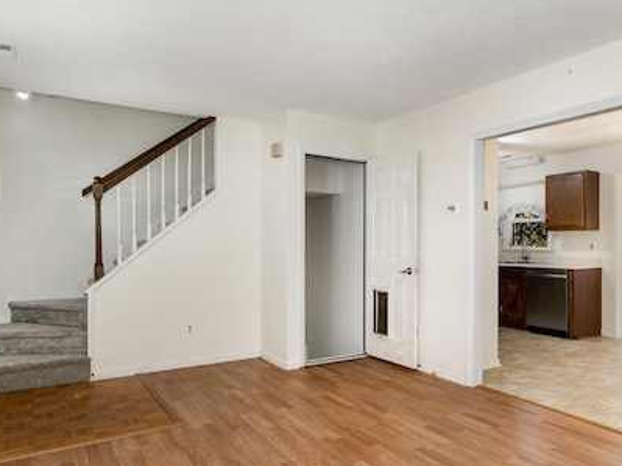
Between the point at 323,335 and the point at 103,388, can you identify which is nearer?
the point at 103,388

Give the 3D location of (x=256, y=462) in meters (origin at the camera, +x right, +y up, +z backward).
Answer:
(-0.31, -1.36, -2.93)

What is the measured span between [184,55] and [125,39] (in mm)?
395

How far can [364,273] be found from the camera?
5.57 m

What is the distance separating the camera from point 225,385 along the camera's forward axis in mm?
4554

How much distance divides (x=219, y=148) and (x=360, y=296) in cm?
226

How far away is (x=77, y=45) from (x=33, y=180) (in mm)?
2322

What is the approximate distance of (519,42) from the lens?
3200 millimetres

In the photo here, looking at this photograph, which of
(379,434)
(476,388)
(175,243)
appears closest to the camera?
(379,434)

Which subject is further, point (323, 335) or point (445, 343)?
point (323, 335)

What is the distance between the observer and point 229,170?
5572mm

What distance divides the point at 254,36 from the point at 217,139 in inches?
89.5

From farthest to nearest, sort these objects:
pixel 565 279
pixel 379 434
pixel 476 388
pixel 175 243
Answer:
pixel 565 279, pixel 175 243, pixel 476 388, pixel 379 434

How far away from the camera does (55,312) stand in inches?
201

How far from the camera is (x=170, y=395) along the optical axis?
434cm

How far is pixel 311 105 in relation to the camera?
488 cm

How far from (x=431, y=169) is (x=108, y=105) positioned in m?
3.67

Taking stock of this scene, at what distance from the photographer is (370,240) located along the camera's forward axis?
547 centimetres

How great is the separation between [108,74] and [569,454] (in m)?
4.36

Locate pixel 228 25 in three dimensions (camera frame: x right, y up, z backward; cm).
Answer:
(-50, 129, -321)

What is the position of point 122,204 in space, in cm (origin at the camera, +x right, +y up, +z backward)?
(-206, 30, -582)

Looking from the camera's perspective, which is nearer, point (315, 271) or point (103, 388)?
point (103, 388)

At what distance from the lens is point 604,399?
370 cm
